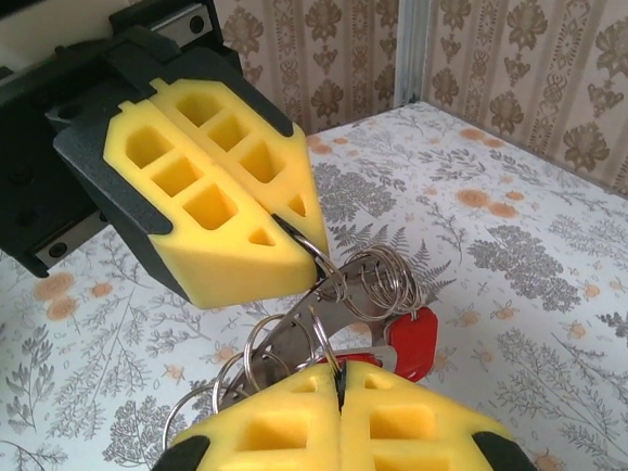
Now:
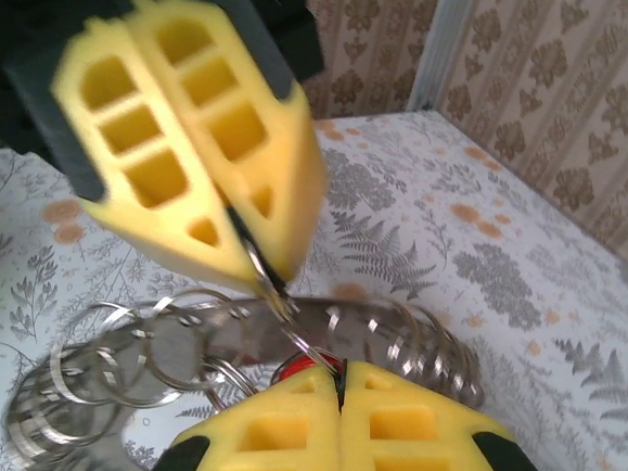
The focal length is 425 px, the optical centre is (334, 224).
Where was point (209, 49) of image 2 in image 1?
moved
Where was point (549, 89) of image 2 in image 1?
[534, 50]
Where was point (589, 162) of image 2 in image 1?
[595, 115]
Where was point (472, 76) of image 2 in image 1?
[452, 57]
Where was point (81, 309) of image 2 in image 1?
[80, 386]
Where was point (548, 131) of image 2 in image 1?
[543, 94]
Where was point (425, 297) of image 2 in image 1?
[446, 298]
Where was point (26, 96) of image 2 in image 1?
moved
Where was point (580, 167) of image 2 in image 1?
[587, 123]
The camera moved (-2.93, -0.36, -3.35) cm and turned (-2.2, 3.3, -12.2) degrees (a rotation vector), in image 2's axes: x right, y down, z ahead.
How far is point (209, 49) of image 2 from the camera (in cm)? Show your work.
In image 1: it moved, so can't triangulate
Estimated depth ≈ 8.8 cm
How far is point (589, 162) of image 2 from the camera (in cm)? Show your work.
In image 1: (595, 115)
Lens distortion: small
Corrected for the turn = (595, 115) rotated by (2.2, -3.3, 12.2) degrees = (583, 155)
Shift in y = 155 - 162 = -7 px, too small to triangulate
Estimated depth ≈ 62.2 cm
